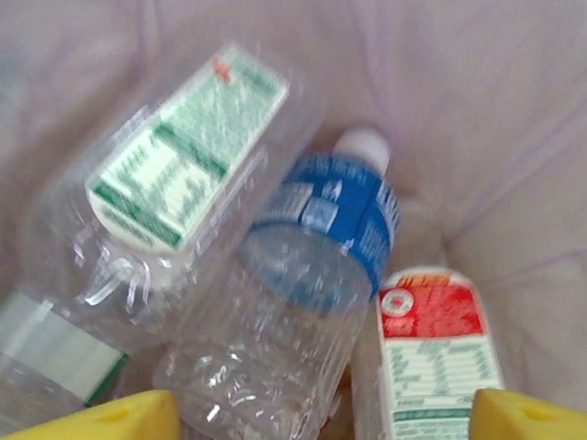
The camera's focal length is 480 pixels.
[request] Rotating the picture 90 degrees counterclockwise, which would sit farther left, the red-and-white-labelled bottle at (x=431, y=356) or the blue-labelled bottle at (x=327, y=215)?
[reply] the blue-labelled bottle
[request] Suppose a pointer is wrongly resting on the green-and-white-labelled bottle at (x=180, y=153) instead of the red-and-white-labelled bottle at (x=431, y=356). To fix it, should it slide right or left in the picture?
[reply] right
[request] Suppose someone pokes the red-and-white-labelled bottle at (x=431, y=356) so it slides right in the picture; does it go toward the centre or away from the centre of the frame?
[reply] away from the centre
[request] Keeping the green-and-white-labelled bottle at (x=180, y=153) visible while masking the blue-labelled bottle at (x=327, y=215), from which side of the image should a card slide in: left or right?
[reply] right
[request] Discarding the one that sits higher in the picture, which of the blue-labelled bottle at (x=327, y=215) or the red-and-white-labelled bottle at (x=431, y=356) is kept?
[reply] the red-and-white-labelled bottle
